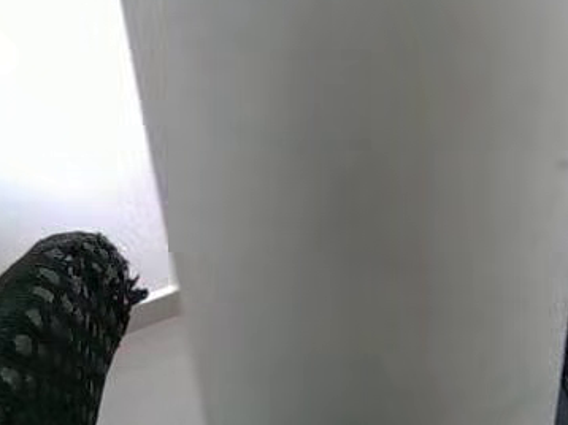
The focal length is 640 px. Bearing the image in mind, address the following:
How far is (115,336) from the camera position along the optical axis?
92mm

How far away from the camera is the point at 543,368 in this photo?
0.200ft

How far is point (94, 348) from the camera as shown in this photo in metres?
0.081

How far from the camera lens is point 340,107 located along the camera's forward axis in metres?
0.041

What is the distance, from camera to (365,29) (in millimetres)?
39

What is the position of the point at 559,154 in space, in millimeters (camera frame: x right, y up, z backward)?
(20, 4, -48)

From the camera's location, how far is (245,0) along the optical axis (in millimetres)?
40

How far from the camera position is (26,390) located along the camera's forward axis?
0.062 m

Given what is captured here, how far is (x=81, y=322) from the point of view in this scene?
0.079 m

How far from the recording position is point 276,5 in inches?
1.57
